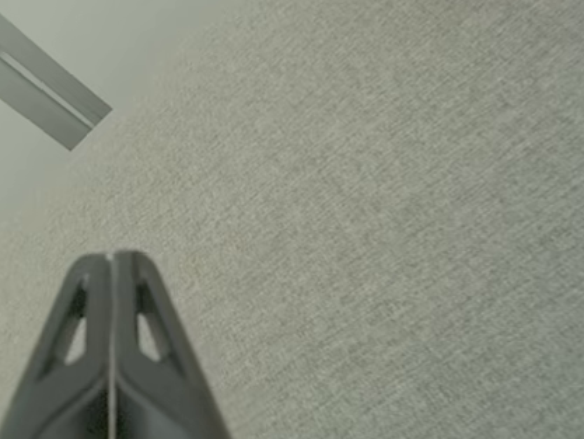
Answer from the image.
does the spot at pixel [374, 201] sit closer to the lens than the spot at pixel [161, 392] does
True or false?
Answer:
false
Out of the spot at pixel [245, 386] and the spot at pixel [31, 281], which is closer in?
Answer:
The spot at pixel [245, 386].
What is the depth value of the spot at pixel [325, 281]?
Answer:
Around 24.9 centimetres.
Along the viewing direction, how far away is the spot at pixel [74, 68]?
Answer:
Looks like 77.0 centimetres.
